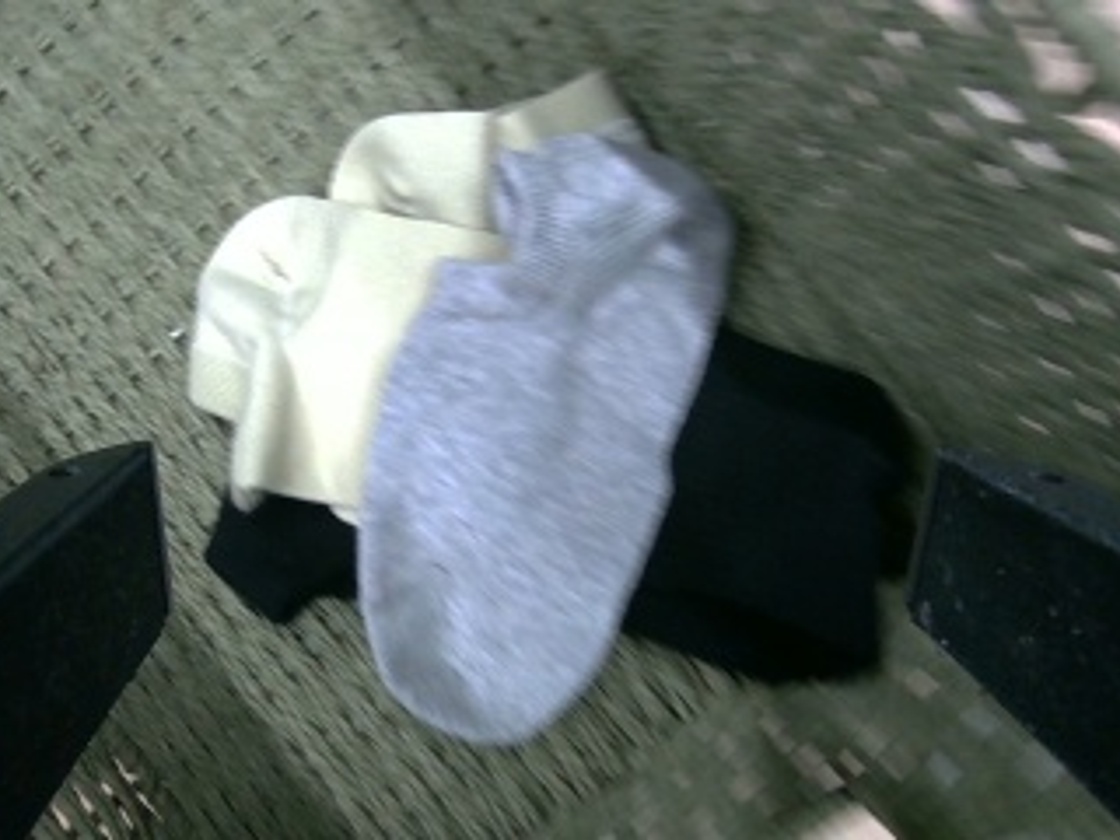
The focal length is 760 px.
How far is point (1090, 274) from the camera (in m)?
0.13
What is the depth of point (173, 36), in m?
0.24
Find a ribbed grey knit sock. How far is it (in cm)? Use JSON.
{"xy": [544, 376], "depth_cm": 18.3}
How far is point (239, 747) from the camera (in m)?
0.23
